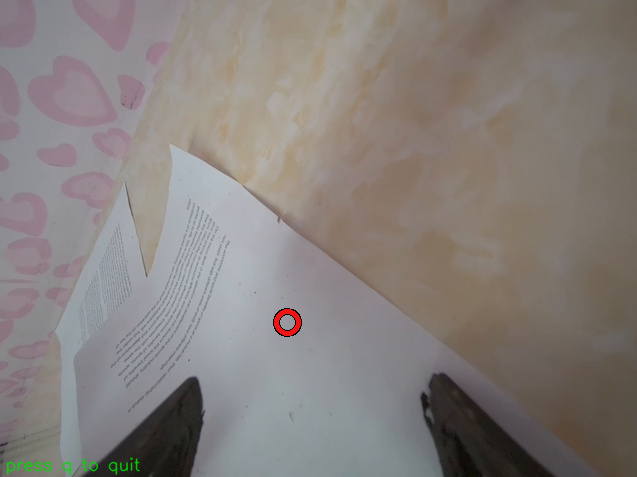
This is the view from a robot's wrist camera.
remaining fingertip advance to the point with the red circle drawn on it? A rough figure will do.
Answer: 48mm
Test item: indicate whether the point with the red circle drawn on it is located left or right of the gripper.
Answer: Left
